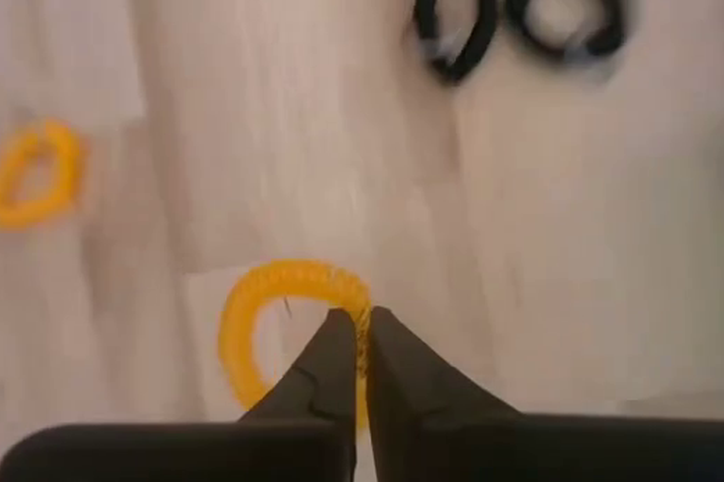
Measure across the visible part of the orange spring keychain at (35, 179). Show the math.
Physical size ≈ 6.0 cm
Endpoints: (9, 228), (65, 125)
Apparent size = √((65 − 9)² + (228 − 125)²) = 117 px
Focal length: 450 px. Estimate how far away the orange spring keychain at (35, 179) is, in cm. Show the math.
Distance = focal length × physical size / apparent size = 450 × 6.0 / 117 = 23.1 cm
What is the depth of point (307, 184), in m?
0.207
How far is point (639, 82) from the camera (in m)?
0.187
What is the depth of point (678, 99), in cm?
18.5
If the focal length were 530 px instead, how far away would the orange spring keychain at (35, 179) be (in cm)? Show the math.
Distance = focal length × physical size / apparent size = 530 × 6.0 / 117 = 27.2 cm
